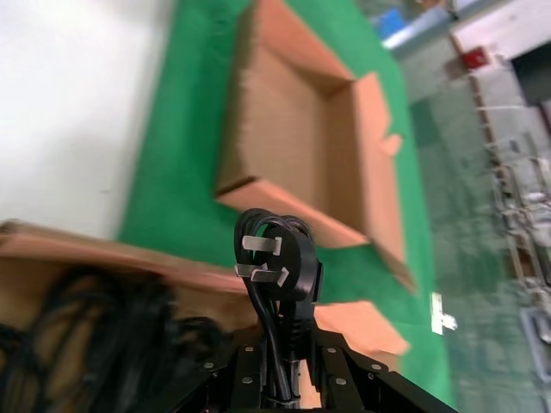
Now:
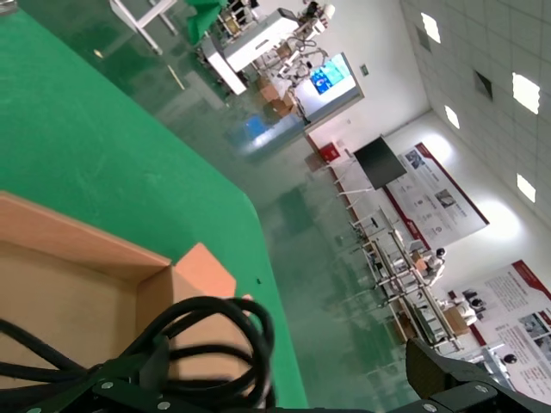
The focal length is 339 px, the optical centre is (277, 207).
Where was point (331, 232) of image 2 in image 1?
[458, 152]
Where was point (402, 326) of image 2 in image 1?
[521, 261]
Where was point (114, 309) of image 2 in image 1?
[314, 106]
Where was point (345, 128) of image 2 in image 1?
[505, 27]
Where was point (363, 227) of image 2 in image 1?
[499, 150]
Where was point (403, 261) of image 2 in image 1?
[542, 194]
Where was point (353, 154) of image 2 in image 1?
[508, 61]
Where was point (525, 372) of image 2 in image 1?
out of view
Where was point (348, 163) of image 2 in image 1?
[497, 72]
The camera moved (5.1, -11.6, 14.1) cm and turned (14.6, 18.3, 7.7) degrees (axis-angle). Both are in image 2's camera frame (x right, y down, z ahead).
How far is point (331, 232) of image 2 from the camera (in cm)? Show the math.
Same point in image 1: (458, 152)
Lens distortion: small
Corrected for the turn = (458, 152) rotated by (-14.6, -18.3, -7.7) degrees = (332, 226)
Disparity in y = 226 - 232 = -6 px, too small to triangulate
Depth ≈ 482.7 cm
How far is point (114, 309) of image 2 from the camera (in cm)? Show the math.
Same point in image 1: (314, 106)
Lens distortion: small
Corrected for the turn = (314, 106) rotated by (-14.6, -18.3, -7.7) degrees = (197, 198)
Disparity in y = 198 - 309 = -111 px
Pixels from centre = 198 - 207 = -9 px
Depth = (focal length · move down - pixels from centre · move ahead) / disparity = (339 · (-11.6) - (-9) · 14.1) / (-111) = (-3932.4 - (-126.9)) / (-111) = -3805.5 / (-111) = 34.3 cm
